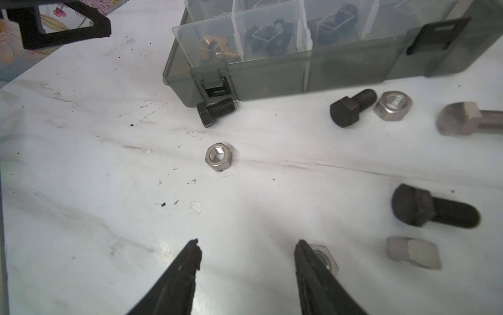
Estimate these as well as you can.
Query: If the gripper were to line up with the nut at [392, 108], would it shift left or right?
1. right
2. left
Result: 1. right
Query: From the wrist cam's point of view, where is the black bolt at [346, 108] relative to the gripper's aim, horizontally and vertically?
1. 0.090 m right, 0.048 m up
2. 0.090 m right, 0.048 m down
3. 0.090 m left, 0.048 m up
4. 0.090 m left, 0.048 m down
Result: 1. 0.090 m right, 0.048 m up
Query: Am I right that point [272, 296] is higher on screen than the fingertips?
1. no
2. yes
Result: 1. no
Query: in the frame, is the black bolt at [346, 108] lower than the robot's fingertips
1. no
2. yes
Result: 1. no
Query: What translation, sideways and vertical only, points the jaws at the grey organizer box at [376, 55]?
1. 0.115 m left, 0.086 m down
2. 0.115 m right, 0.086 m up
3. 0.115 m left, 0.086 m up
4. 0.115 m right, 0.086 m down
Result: 2. 0.115 m right, 0.086 m up
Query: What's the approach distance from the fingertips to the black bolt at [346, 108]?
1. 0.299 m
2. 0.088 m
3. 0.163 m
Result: 2. 0.088 m
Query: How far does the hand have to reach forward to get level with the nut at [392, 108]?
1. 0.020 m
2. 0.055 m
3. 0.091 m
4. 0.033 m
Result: 3. 0.091 m
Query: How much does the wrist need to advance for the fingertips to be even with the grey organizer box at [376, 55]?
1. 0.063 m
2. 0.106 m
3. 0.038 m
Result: 2. 0.106 m
